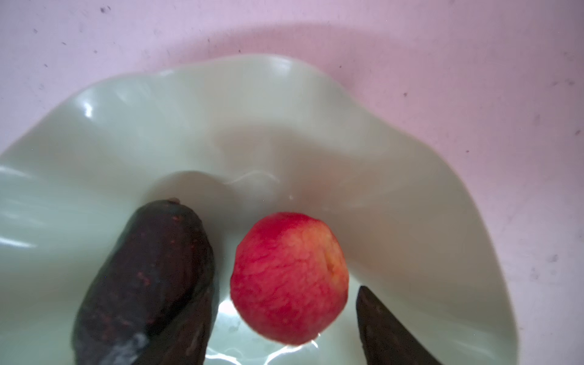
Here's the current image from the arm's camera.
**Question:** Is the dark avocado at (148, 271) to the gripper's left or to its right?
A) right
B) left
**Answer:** B) left

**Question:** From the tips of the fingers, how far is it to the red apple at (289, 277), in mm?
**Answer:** 21 millimeters.

